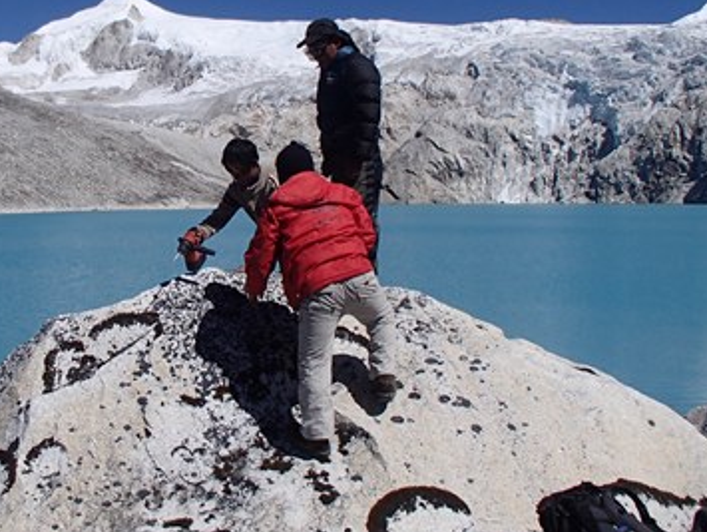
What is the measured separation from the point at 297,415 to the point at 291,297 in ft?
2.73

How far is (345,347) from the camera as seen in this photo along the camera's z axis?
7.19 m

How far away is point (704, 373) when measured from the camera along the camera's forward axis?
18.4 meters

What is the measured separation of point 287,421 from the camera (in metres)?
6.41

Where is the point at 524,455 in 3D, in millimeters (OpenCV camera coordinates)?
(1078, 1202, 6802)

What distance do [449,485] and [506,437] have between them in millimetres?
708

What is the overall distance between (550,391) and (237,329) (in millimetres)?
2232

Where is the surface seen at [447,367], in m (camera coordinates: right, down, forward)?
(0.63, 0.69, 7.24)

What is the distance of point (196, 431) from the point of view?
6258 mm

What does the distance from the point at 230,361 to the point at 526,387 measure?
2.10 meters

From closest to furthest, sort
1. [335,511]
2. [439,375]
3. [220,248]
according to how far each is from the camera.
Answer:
[335,511]
[439,375]
[220,248]

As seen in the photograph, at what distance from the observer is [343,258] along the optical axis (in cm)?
610

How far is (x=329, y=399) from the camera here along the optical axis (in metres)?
6.10

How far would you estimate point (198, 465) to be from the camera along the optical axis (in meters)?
6.07

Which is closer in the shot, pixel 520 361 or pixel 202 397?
pixel 202 397

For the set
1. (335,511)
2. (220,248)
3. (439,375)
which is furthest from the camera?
(220,248)

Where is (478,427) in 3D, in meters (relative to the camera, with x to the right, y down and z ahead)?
(0.80, 1.04, 6.84)

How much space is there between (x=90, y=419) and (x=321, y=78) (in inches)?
106

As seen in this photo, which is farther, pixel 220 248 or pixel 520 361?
pixel 220 248

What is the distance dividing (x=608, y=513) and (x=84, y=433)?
3.07 meters

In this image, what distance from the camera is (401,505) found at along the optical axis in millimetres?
6029

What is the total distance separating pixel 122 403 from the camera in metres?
6.31
